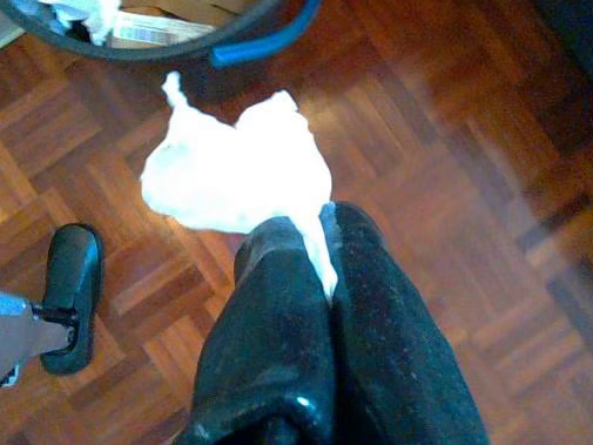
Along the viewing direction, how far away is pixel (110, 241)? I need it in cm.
Roughly 66.2 cm.
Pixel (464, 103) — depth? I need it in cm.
Roughly 64.9 cm from the viewpoint.
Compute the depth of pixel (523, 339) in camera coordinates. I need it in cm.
Looks like 68.0 cm.
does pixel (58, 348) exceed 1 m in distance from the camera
no
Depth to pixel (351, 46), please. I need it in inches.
Roughly 25.2 in.
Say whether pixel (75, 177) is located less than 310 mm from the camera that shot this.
no
